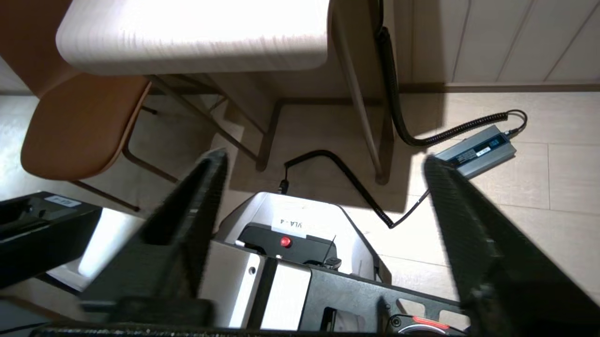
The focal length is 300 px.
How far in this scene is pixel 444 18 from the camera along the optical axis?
2.494 ft

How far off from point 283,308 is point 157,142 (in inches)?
51.07

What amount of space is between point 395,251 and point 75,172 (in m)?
0.976

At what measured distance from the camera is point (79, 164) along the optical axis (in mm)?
842

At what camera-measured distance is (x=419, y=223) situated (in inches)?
37.58

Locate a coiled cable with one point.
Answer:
(351,180)

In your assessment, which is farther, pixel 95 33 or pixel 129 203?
pixel 129 203

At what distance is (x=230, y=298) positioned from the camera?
42.6 centimetres

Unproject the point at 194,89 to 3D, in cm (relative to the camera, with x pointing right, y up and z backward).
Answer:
(-53.2, 38.3, -144.4)

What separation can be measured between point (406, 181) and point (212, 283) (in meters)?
0.781

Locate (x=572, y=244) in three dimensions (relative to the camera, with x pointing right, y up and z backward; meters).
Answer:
(0.732, -0.207, -0.822)

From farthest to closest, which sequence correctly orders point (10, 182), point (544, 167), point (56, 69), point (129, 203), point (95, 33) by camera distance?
1. point (10, 182)
2. point (129, 203)
3. point (56, 69)
4. point (544, 167)
5. point (95, 33)

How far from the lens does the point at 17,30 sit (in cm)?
85.6

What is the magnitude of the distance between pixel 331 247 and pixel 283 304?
363mm

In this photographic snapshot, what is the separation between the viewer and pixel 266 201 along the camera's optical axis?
851 millimetres

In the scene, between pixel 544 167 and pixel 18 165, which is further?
pixel 18 165

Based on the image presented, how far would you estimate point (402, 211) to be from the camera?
985 millimetres

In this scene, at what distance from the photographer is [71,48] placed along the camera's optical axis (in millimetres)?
483
